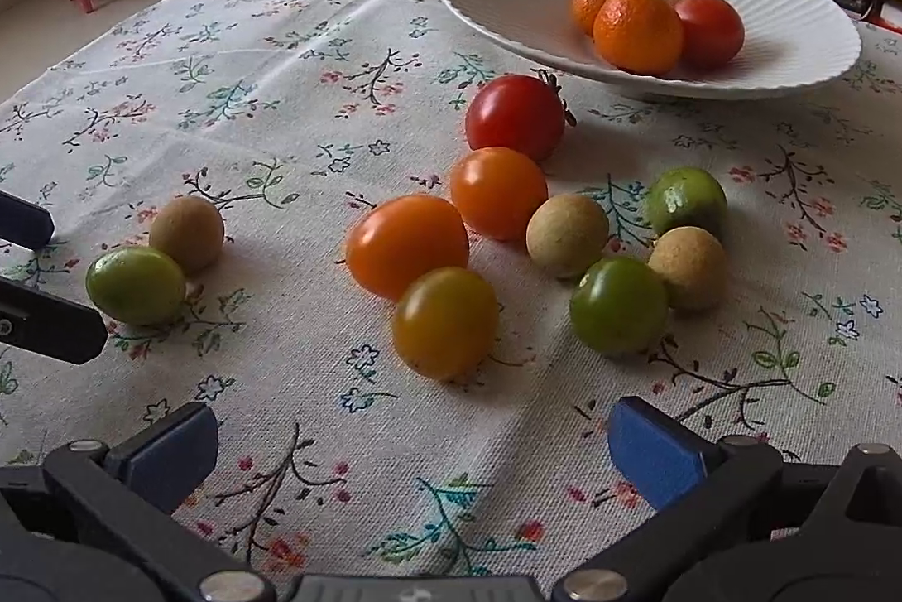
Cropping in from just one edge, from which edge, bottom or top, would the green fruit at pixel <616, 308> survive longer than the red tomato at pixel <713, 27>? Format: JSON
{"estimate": "top"}

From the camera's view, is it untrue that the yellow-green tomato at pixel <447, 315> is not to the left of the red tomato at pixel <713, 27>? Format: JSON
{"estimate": "yes"}

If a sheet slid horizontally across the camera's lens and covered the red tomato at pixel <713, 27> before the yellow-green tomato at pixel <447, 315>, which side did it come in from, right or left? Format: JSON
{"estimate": "right"}

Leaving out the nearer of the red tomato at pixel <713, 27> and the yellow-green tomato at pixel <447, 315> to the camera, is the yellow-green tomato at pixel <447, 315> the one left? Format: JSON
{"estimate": "no"}

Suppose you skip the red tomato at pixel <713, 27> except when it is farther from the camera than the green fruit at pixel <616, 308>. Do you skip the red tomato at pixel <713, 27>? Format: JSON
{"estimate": "no"}

